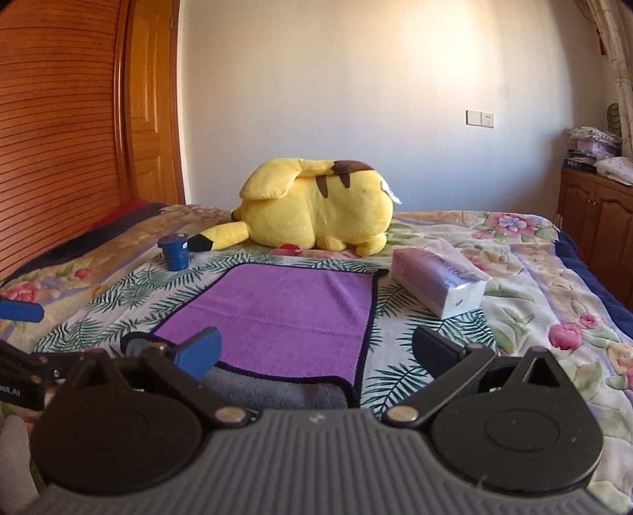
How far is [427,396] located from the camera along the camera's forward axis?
62mm

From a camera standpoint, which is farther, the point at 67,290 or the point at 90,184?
the point at 90,184

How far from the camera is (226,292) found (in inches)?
18.70

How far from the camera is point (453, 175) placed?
1.49m

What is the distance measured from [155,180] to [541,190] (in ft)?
7.85

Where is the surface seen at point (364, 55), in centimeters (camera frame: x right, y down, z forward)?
(26.1, -115.4, 134.7)

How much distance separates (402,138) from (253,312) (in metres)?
1.43

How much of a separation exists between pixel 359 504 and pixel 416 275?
1.439ft

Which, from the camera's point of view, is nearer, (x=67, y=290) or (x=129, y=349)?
(x=129, y=349)

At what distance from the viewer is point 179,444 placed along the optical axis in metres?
0.04

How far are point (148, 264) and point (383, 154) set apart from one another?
1.38 meters

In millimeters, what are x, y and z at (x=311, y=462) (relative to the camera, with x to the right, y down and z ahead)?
(-1, 36, 43)

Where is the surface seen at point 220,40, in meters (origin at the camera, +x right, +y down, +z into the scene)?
(-0.647, -1.456, 1.456)

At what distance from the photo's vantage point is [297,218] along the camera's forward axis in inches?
26.99

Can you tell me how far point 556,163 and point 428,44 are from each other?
1024mm

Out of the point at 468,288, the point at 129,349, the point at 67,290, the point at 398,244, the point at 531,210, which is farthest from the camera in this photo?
the point at 531,210

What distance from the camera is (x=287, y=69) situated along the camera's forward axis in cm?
147.6

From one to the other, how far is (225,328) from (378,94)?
5.020ft

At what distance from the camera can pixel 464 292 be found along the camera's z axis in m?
0.39

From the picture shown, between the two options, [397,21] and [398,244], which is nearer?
[398,244]

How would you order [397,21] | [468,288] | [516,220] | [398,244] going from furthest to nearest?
[397,21] > [516,220] > [398,244] > [468,288]

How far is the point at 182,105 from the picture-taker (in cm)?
169.8

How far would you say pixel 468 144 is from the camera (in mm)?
1396
